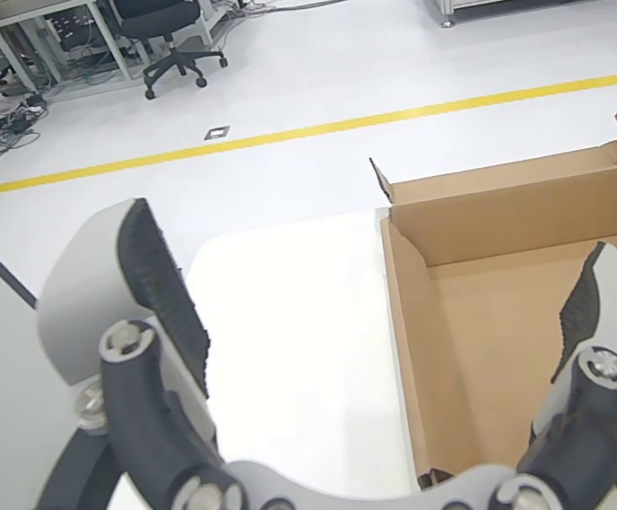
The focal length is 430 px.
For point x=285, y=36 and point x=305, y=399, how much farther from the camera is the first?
From the viewpoint, point x=285, y=36 is farther than point x=305, y=399 by approximately 288.1 cm.
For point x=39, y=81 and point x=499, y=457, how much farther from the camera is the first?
From the viewpoint, point x=39, y=81 is farther than point x=499, y=457 by approximately 346.3 cm.
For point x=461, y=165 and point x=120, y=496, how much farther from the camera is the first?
From the viewpoint, point x=461, y=165 is farther than point x=120, y=496 by approximately 133.6 cm.
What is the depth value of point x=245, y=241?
The z-distance from the camera to point x=245, y=241 is 50.5 cm.
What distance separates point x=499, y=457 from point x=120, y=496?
Taking depth into account, point x=499, y=457 and point x=120, y=496 are 25.6 cm apart.
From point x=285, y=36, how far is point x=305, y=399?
The distance from point x=285, y=36 to point x=305, y=399 is 340.2 cm.
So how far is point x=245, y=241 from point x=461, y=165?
Point x=245, y=241 and point x=461, y=165 are 138.0 cm apart.
